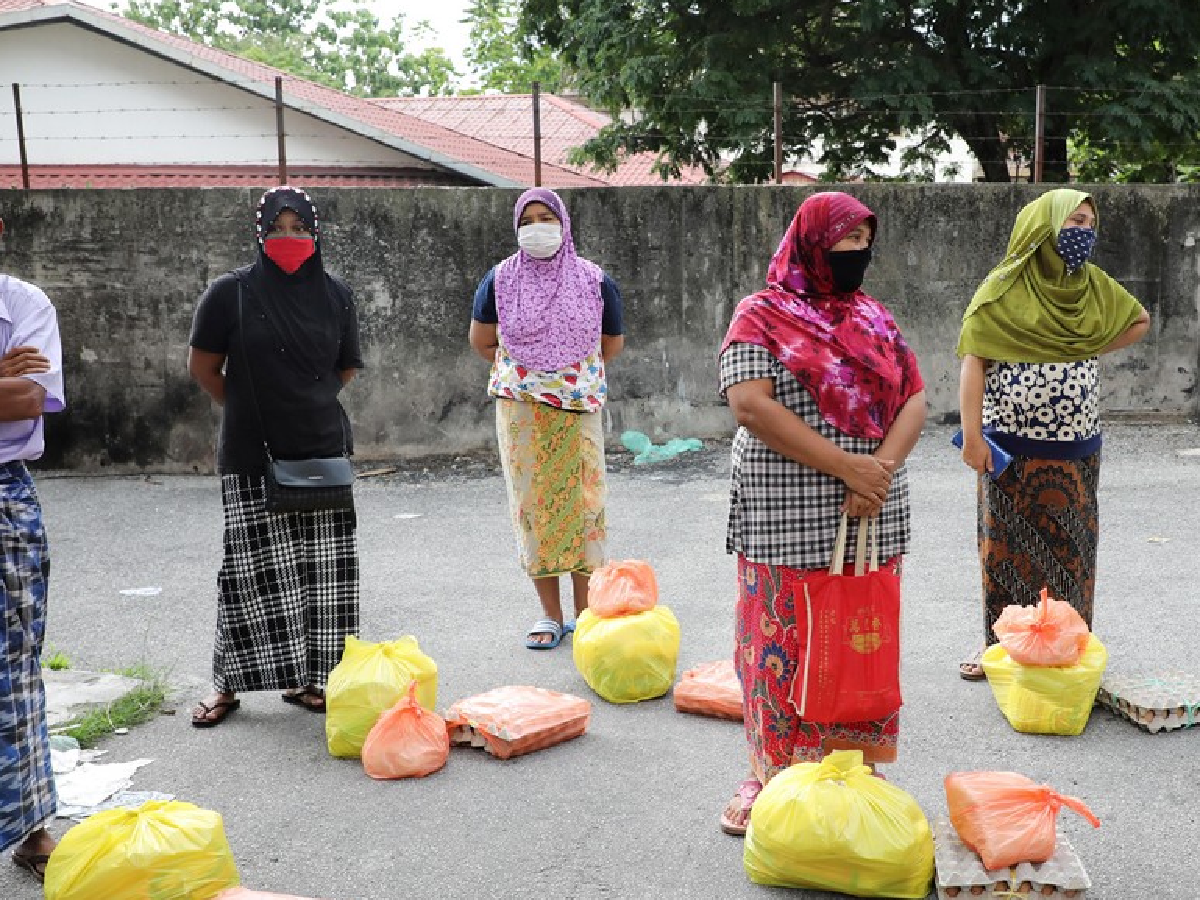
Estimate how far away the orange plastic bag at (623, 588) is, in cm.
500.8
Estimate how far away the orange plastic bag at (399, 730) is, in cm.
419.5
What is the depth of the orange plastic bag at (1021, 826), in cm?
331.2
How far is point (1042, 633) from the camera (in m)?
4.402
